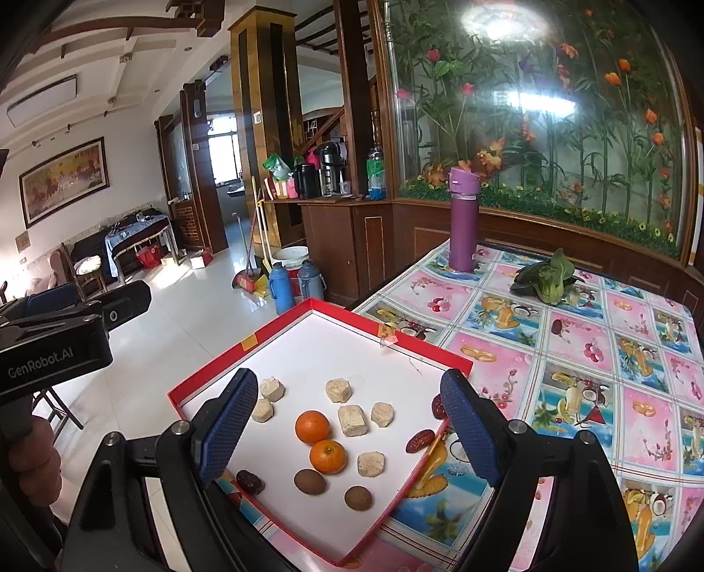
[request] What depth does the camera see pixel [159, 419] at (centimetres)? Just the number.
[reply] 107.1
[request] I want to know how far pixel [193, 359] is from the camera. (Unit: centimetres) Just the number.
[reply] 150.0
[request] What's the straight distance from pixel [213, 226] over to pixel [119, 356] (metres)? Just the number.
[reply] 2.284
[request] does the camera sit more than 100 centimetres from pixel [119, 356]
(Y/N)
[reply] Y
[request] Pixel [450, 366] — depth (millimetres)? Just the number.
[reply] 310
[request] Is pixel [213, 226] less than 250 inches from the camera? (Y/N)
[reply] Y
